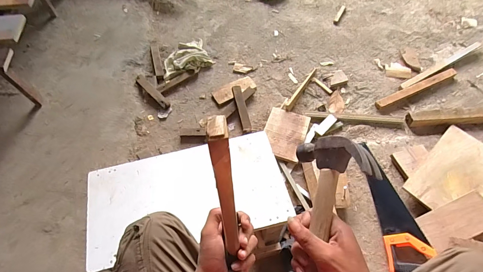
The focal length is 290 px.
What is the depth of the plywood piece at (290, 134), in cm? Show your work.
Edge pixels: (292, 112), (277, 158)
True size ≈ 17.0 cm
Size in the image = √((292 − 277)² + (158 − 112)²) = 48 px
Depth = focal length × true size ÷ size in the image = 290 × 17.0 ÷ 48 = 102.7 cm
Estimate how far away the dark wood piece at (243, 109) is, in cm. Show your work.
Edge pixels: (236, 85), (248, 132)
True size ≈ 17.5 cm
Size in the image = √((248 − 236)² + (132 − 85)²) = 49 px
Depth = focal length × true size ÷ size in the image = 290 × 17.5 ÷ 49 = 103.6 cm
